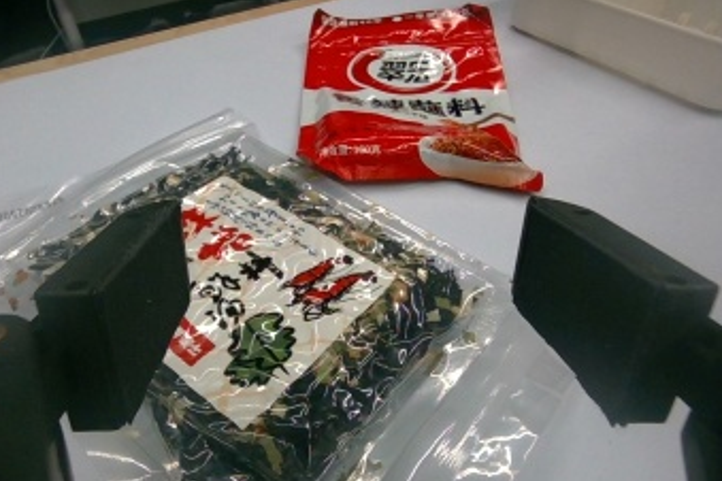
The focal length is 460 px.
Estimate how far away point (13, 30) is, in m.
1.723
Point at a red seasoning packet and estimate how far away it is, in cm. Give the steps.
Location: (405, 92)
Endpoints: (302, 86), (508, 99)
Apparent size = sqrt((508 - 302)^2 + (99 - 86)^2) = 206 px
Physical size: about 15.7 cm
Distance from the camera = focal length * physical size / apparent size = 460 * 15.7 / 206 = 35.1 cm
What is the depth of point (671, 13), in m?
0.445
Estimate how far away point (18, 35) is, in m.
1.736
